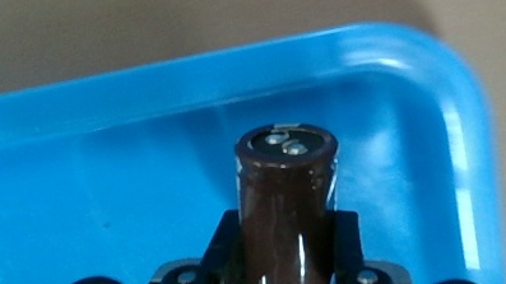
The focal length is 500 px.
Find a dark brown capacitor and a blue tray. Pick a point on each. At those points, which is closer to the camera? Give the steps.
Dark brown capacitor: at (286, 162), depth ≈ 12.6 cm
Blue tray: at (42, 187), depth ≈ 17.7 cm
Depths: 12.6 < 17.7
Closer: dark brown capacitor
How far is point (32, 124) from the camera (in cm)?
13.9
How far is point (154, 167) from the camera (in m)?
0.176
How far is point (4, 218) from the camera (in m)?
0.180
